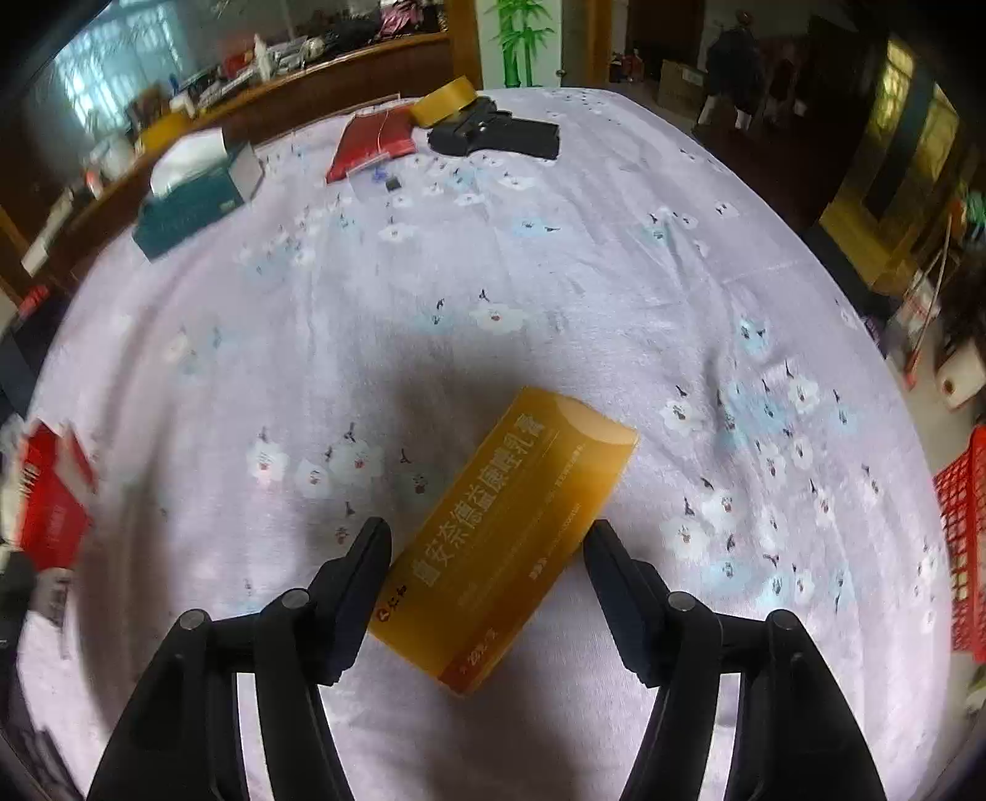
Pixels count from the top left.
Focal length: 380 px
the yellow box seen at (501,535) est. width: 4.3 cm
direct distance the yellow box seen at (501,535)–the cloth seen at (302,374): 13.4 cm
